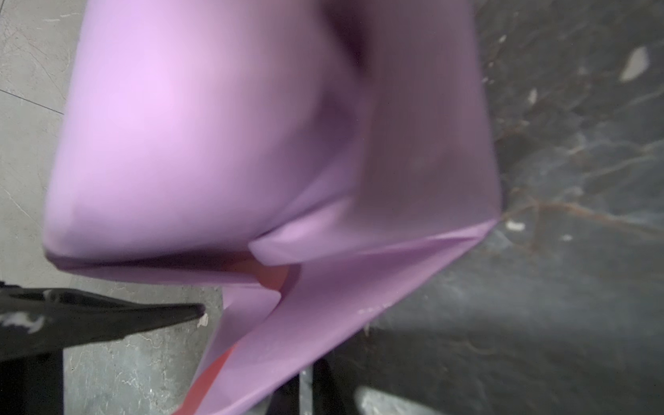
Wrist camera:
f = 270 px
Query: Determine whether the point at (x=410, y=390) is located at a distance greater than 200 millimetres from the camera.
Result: no
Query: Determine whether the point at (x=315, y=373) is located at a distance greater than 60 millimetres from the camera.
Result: yes
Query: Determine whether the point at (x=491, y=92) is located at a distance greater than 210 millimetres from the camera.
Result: no
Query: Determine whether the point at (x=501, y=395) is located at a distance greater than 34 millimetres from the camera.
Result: yes
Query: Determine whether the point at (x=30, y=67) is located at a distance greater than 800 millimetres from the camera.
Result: no
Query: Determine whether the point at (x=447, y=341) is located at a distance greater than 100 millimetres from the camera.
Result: no
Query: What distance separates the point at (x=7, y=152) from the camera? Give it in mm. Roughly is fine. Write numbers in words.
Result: four hundred twenty-six millimetres
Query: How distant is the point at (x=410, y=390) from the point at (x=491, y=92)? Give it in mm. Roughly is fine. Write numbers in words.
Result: eighty-five millimetres
